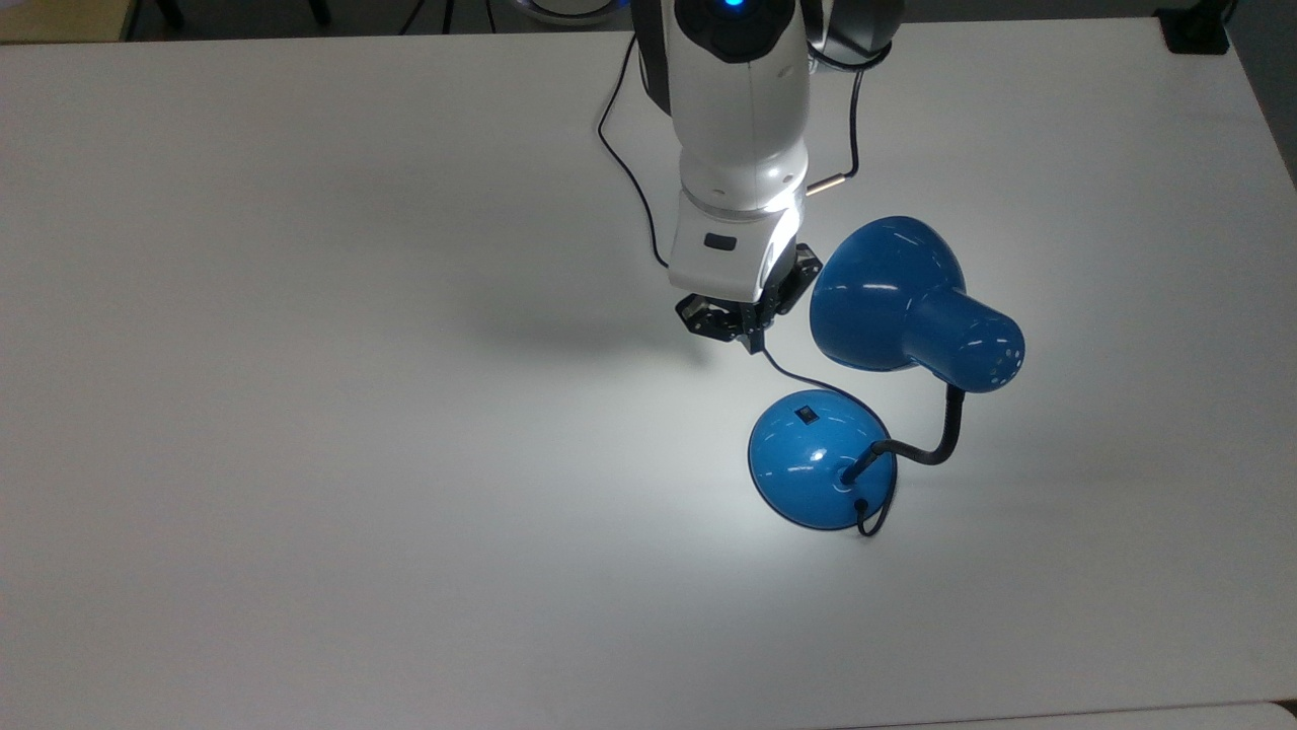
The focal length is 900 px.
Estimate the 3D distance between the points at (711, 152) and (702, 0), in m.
0.09
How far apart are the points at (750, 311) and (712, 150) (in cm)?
21.0
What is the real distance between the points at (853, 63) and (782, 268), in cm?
15.1
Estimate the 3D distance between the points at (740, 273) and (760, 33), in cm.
15.6
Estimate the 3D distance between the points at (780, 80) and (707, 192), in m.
0.10
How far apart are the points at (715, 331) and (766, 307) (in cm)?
4.6
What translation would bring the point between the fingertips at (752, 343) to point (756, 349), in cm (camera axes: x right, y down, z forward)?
0.2, 0.6, -1.2
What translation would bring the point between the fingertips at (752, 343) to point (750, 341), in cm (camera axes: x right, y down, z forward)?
-0.4, -0.1, -2.2
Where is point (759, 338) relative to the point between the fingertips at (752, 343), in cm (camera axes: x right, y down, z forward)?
0.4, -0.4, -2.3
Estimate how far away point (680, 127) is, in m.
0.56
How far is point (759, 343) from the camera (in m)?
0.80
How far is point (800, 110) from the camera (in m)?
0.55
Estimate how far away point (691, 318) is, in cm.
72.7
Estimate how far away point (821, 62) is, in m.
0.61
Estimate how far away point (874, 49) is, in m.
0.60
